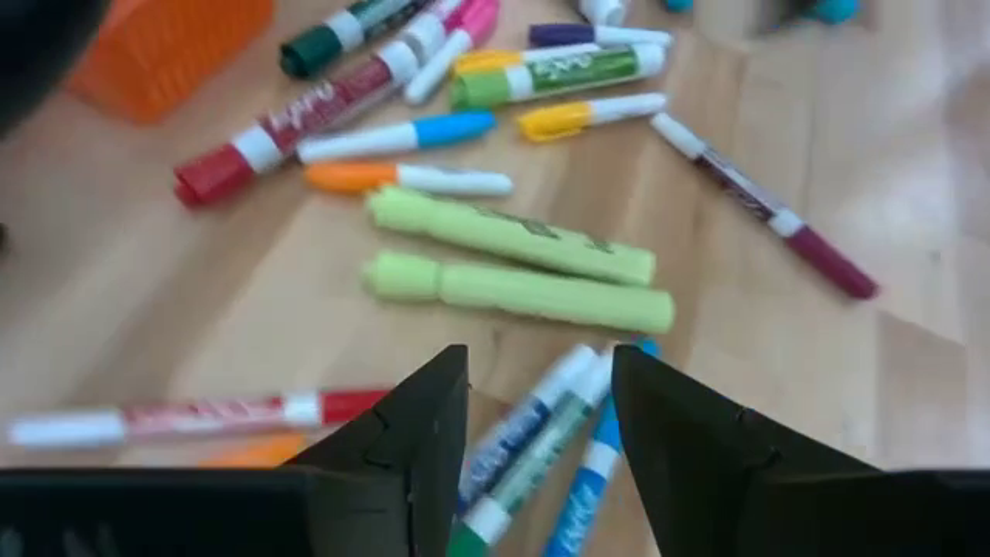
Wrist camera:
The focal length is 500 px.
For 'the gripper does not have the red marker @ (764, 208) on its ___ side' to be inaccurate in the camera view, which word goes in the blank, left or right? -> right
If this photo were flipped horizontally, which side of the red marker @ (764, 208) would the light green marker @ (585, 70) appear on, right or left? -> right
With pixel x increasing to the right, is the image centre's x minus the orange bin @ (166, 44)'s x-coordinate positive or negative? -> positive
